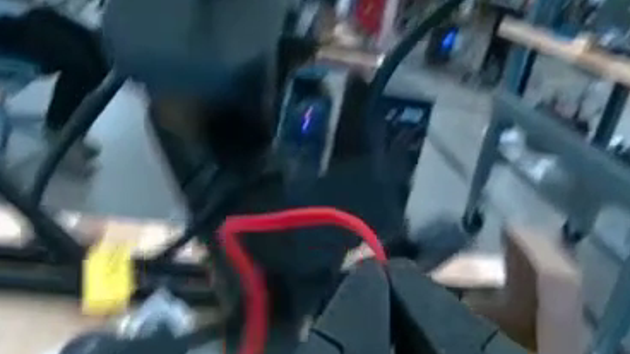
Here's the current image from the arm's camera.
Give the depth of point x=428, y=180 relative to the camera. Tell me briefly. That's 3.06 m.
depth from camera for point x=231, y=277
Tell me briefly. Point x=231, y=277 sits about 0.24 m away.
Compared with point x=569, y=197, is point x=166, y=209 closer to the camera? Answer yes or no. No
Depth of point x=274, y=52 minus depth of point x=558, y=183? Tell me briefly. Approximately -1.96 m.
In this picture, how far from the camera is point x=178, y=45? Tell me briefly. It's about 0.19 m away.
